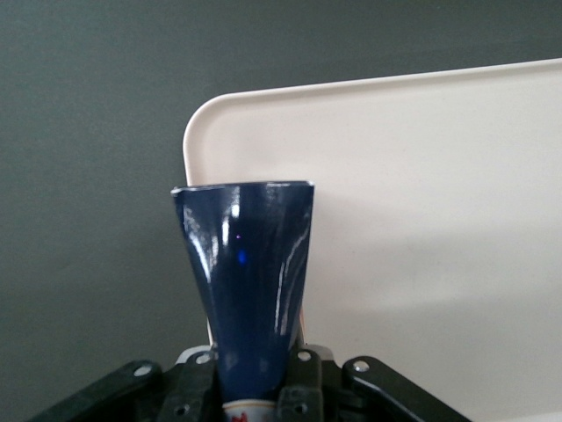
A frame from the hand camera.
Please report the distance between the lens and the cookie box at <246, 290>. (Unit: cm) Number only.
9.9

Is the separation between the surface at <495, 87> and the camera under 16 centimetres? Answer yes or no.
No.

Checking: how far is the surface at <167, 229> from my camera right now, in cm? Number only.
23.3

